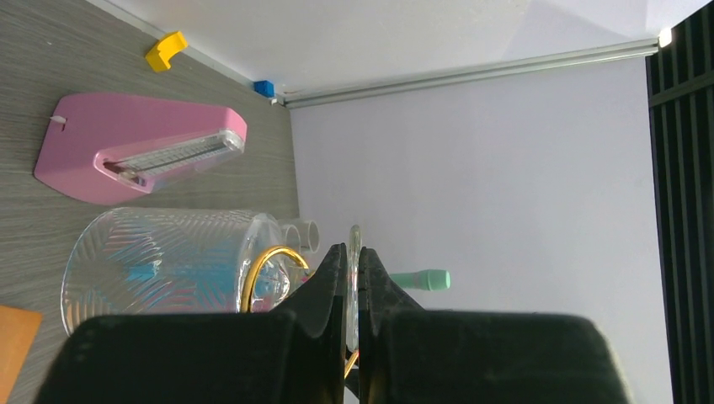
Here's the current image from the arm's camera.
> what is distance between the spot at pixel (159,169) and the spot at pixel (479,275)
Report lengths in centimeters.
approx. 84.2cm
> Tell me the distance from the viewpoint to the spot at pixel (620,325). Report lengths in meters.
approx. 0.921m
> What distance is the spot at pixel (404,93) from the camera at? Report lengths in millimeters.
approx. 1007mm
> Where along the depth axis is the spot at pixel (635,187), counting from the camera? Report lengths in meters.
approx. 0.899m
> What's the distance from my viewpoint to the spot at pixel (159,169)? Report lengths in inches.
approx. 15.7in
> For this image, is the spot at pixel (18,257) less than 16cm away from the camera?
no
